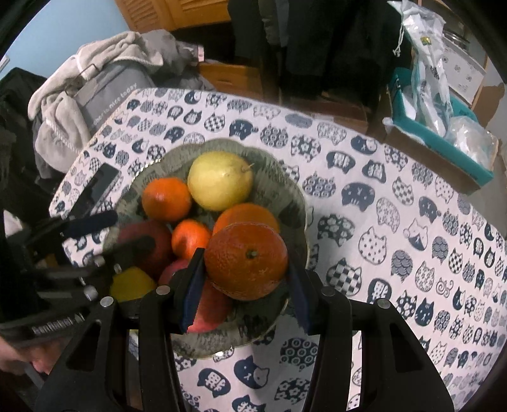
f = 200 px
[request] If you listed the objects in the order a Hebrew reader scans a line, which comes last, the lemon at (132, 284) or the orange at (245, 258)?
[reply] the lemon
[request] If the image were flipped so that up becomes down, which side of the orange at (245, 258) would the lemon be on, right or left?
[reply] left
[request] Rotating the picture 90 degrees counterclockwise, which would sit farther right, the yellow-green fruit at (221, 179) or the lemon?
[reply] the lemon
